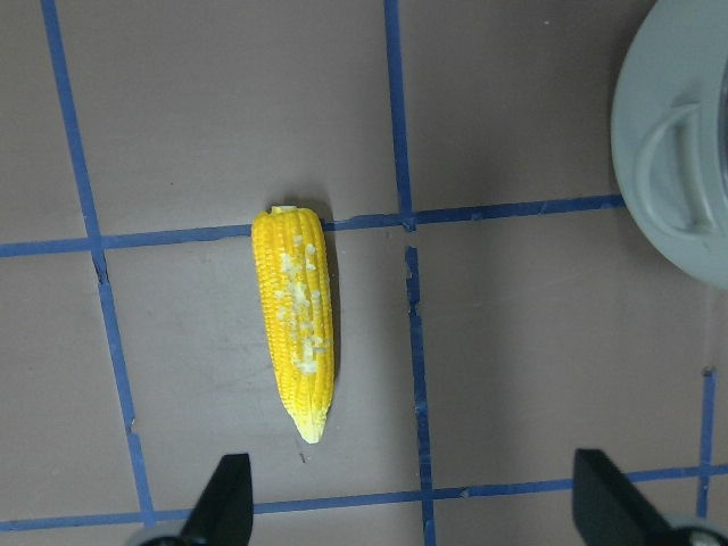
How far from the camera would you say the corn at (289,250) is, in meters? I'd say 0.361 m.
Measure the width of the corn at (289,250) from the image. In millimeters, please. roughly 48 mm
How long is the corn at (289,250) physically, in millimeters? Somewhere around 184 mm.
